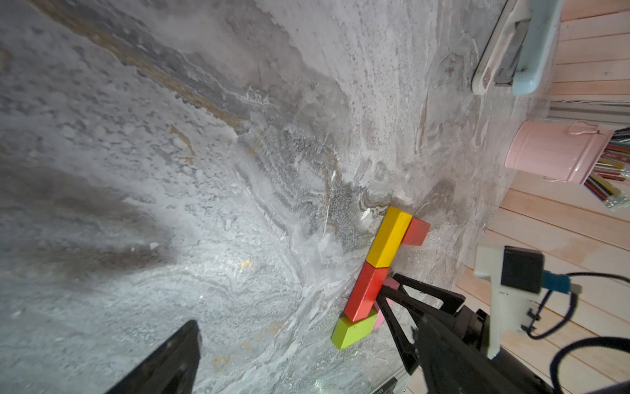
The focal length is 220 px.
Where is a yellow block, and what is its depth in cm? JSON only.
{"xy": [397, 220], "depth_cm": 21.3}
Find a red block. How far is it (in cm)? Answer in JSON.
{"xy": [372, 275], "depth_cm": 22.4}
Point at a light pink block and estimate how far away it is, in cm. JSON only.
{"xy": [392, 282], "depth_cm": 27.1}
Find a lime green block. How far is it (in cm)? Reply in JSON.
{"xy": [351, 331], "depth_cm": 23.7}
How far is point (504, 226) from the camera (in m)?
0.619
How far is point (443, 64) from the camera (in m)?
0.189
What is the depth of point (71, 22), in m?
0.065
